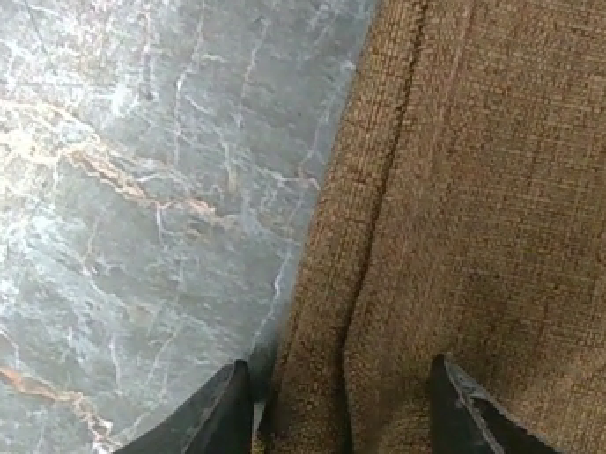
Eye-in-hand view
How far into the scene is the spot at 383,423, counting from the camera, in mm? It's roughly 148 millimetres from the lens.
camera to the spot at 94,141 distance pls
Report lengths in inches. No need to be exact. It's roughly 6 inches from the lens.
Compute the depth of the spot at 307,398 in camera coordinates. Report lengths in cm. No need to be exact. 15 centimetres.
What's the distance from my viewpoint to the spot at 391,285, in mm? I'd say 145 millimetres.
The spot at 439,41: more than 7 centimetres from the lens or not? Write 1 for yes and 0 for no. 1
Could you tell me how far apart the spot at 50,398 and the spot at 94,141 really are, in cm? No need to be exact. Somewhere around 5 centimetres.
